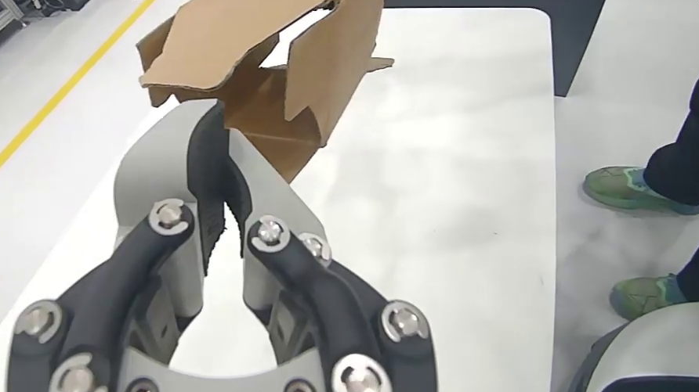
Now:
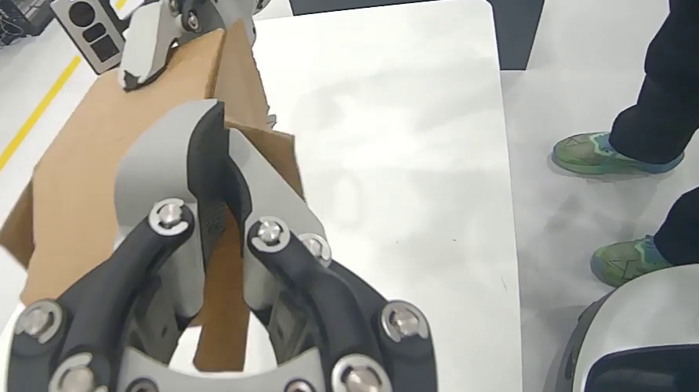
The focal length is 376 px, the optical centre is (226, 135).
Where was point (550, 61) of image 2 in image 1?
[592, 90]
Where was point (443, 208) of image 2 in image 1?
[486, 202]
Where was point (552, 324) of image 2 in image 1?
[566, 350]
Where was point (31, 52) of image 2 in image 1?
[70, 25]
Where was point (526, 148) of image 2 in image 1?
[557, 174]
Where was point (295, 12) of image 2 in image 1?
hidden
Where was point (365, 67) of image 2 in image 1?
[417, 63]
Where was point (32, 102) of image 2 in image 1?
[65, 73]
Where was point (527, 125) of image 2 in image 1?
[561, 151]
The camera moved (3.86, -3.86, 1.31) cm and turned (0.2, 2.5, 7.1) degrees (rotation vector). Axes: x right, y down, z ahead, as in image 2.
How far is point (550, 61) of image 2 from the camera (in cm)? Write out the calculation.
In image 1: (592, 90)
Lens distortion: too large to triangulate
Depth by eye ≈ 120.8 cm
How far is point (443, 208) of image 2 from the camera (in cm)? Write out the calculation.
In image 1: (486, 202)
Lens distortion: small
Without the rotation = (486, 202) rotated by (-0.2, -2.5, -7.1) degrees = (469, 171)
Shift in y = 171 - 208 = -37 px
Pixels from centre = 171 - 135 = 36 px
Depth = (focal length * move down - pixels from centre * move ahead) / shift = (376 * (-3.86) - 36 * 1.31) / (-37) = (-1451.36 - 47.16) / (-37) = -1498.52 / (-37) = 40.5 cm
